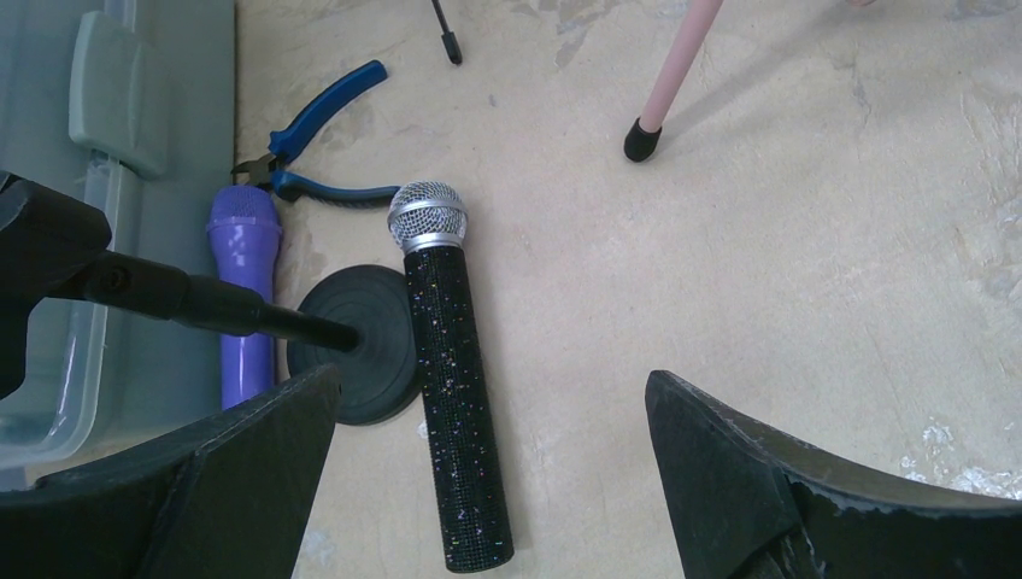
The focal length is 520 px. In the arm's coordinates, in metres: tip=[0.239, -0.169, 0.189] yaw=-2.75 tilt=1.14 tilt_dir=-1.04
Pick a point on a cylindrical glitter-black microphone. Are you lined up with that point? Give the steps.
Cylindrical glitter-black microphone: at (427, 217)
Where the gripper would land if it went straight down: (589, 412)
Gap right in the picture ≈ -0.088 m
Gap up in the picture ≈ 0.114 m
Picture right, in the arm's axes = (cos(yaw), sin(yaw)) = (cos(-2.75), sin(-2.75)) = (-0.924, -0.382)
Picture up, in the arm's axes = (-sin(yaw), cos(yaw)) = (0.382, -0.924)
Move = gap right × picture right + gap up × picture up = -0.088 × (-0.924, -0.382) + 0.114 × (0.382, -0.924) = (0.125, -0.072) m
New position = tip + move = (0.239, -0.169) + (0.125, -0.072) = (0.364, -0.241) m
Length of the move = √(0.125² + (-0.072)²) = 0.144 m
Lined up (within 0.02 m)? 0.144 ≥ 0.02, so no
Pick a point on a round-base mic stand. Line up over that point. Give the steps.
Round-base mic stand: at (346, 331)
Where the gripper would land if it went straight down: (589, 412)
Gap right in the picture ≈ -0.150 m
Gap up in the picture ≈ 0.051 m
Picture right, in the arm's axes = (cos(yaw), sin(yaw)) = (cos(-2.75), sin(-2.75)) = (-0.924, -0.382)
Picture up, in the arm's axes = (-sin(yaw), cos(yaw)) = (0.382, -0.924)
Move = gap right × picture right + gap up × picture up = -0.150 × (-0.924, -0.382) + 0.051 × (0.382, -0.924) = (0.158, 0.010) m
New position = tip + move = (0.239, -0.169) + (0.158, 0.010) = (0.397, -0.159) m
Length of the move = √(0.158² + 0.010²) = 0.158 m
Already lined up (within 0.02 m)? 0.158 ≥ 0.02, so no
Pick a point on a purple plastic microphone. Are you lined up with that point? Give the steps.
Purple plastic microphone: at (242, 228)
Where the gripper would land if it went straight down: (589, 412)
Gap right in the picture ≈ -0.230 m
Gap up in the picture ≈ 0.124 m
Picture right, in the arm's axes = (cos(yaw), sin(yaw)) = (cos(-2.75), sin(-2.75)) = (-0.924, -0.382)
Picture up, in the arm's axes = (-sin(yaw), cos(yaw)) = (0.382, -0.924)
Move = gap right × picture right + gap up × picture up = -0.230 × (-0.924, -0.382) + 0.124 × (0.382, -0.924) = (0.260, -0.027) m
New position = tip + move = (0.239, -0.169) + (0.260, -0.027) = (0.499, -0.196) m
Length of the move = √(0.260² + (-0.027)²) = 0.261 m
Lined up (within 0.02 m)? 0.261 ≥ 0.02, so no
